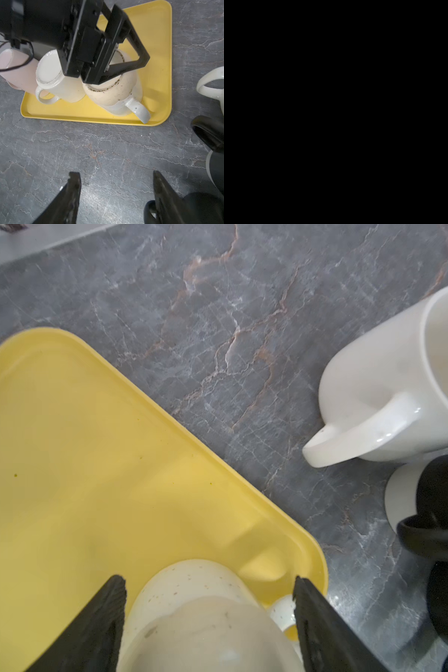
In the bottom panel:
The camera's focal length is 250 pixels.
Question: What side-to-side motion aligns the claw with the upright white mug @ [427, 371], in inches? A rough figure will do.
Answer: right by 4 inches

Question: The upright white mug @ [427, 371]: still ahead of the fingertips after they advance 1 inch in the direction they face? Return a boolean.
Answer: true

